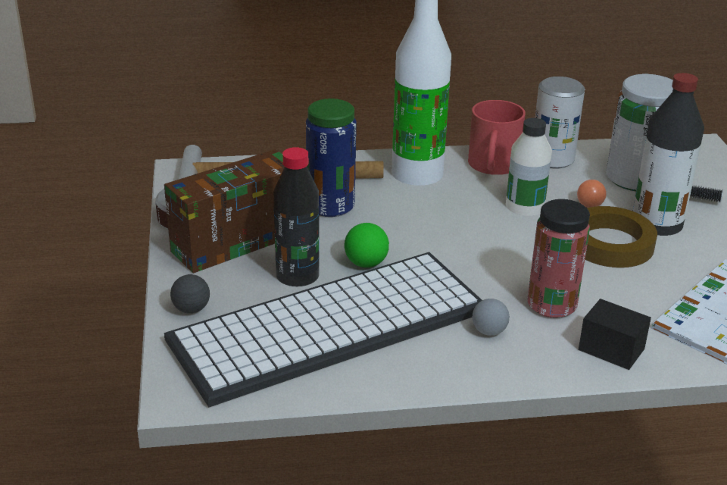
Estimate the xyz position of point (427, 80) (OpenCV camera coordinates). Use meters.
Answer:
(0.087, -0.219, 1.441)

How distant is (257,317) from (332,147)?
10.72 inches

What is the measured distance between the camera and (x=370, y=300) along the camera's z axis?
4.159ft

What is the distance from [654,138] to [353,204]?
0.407m

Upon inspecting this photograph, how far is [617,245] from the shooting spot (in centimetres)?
136.1

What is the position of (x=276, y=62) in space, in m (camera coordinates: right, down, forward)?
(-0.290, -0.602, 3.563)

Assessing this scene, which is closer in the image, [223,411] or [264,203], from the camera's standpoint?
[223,411]

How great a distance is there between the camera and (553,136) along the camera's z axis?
154.8 cm

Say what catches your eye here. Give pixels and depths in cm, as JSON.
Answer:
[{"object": "ball", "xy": [366, 245], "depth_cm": 131.4}, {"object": "jar", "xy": [558, 258], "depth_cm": 121.7}]

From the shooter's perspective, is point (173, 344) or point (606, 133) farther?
point (606, 133)

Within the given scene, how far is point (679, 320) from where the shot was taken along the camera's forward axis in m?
1.254

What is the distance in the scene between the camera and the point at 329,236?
1410mm

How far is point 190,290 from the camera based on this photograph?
1235 millimetres

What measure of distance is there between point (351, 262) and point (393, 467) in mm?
753

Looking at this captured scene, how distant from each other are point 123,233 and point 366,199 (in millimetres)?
1312

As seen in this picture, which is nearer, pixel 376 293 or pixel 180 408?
pixel 180 408

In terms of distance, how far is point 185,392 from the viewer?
45.09 inches

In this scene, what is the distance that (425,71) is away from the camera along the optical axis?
143.3cm
